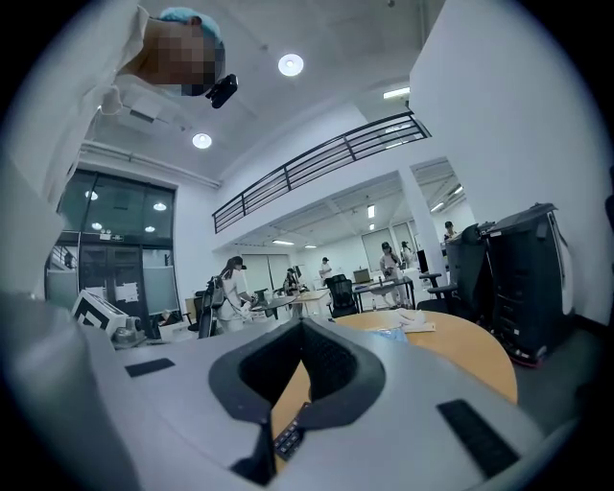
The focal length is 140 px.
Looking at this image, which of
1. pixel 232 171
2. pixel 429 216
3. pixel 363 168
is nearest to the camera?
pixel 429 216

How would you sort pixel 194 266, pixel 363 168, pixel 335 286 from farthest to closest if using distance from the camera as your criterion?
1. pixel 194 266
2. pixel 335 286
3. pixel 363 168

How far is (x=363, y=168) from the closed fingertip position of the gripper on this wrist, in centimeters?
279.6

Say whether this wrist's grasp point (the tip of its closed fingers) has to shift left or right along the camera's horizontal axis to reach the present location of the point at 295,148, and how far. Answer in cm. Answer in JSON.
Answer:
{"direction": "left", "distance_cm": 16.9}

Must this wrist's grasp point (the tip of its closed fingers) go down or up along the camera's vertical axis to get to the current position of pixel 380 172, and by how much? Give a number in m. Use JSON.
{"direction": "up", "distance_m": 1.338}

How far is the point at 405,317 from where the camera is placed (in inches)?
20.95

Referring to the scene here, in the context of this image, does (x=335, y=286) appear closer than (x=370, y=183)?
No

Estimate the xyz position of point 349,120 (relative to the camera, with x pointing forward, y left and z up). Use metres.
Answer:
(2.601, -1.075, 2.944)

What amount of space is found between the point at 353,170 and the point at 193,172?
485.8cm

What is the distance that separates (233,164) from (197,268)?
3439 millimetres

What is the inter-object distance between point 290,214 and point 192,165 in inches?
147.43

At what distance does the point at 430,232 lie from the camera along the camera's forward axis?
5.831 ft

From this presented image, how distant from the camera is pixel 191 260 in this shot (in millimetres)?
3528

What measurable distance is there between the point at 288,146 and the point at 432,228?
365.1 centimetres

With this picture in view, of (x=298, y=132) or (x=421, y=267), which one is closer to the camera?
(x=421, y=267)

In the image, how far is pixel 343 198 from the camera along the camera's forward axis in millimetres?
3286

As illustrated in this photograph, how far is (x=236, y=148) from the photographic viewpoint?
3494mm

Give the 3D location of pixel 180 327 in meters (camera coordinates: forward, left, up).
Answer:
(2.339, 2.660, -1.737)

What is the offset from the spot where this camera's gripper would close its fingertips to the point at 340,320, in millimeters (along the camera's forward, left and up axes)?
(765, -250, -425)

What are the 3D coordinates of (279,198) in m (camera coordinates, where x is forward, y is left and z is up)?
(3.050, 0.514, 1.095)

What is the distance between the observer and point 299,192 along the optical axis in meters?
2.823

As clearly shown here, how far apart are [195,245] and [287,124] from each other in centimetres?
430.3

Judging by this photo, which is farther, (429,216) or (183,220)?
(183,220)

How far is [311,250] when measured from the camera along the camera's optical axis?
20.686ft

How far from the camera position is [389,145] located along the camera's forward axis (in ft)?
7.213

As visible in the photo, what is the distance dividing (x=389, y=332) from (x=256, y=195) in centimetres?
387.4

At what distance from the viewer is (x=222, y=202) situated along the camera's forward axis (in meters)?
4.356
